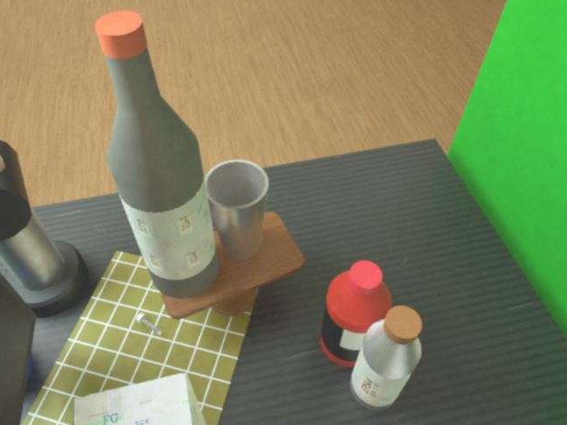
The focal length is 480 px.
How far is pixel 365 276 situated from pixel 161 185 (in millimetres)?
210

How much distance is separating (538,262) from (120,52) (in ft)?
2.02

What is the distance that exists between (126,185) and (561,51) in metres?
0.51

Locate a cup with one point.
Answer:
(235, 192)

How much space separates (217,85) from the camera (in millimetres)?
2346

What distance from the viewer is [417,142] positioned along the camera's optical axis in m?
0.79

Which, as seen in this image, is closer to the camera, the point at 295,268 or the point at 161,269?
the point at 161,269

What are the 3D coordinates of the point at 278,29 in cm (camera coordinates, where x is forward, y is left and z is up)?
(266.2, 2.8, 103.0)

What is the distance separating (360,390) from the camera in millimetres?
510

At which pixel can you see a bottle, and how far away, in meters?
(387, 359), 0.436 meters

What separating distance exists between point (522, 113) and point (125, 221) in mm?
563

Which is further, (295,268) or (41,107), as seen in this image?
(41,107)

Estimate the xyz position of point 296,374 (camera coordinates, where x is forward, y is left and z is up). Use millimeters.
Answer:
(552, -14, -183)

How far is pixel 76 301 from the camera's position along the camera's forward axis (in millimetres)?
595

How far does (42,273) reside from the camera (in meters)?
0.55

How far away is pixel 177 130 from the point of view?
14.42 inches

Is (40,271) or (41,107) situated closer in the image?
(40,271)

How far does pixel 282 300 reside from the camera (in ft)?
1.99

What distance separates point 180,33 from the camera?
103.73 inches
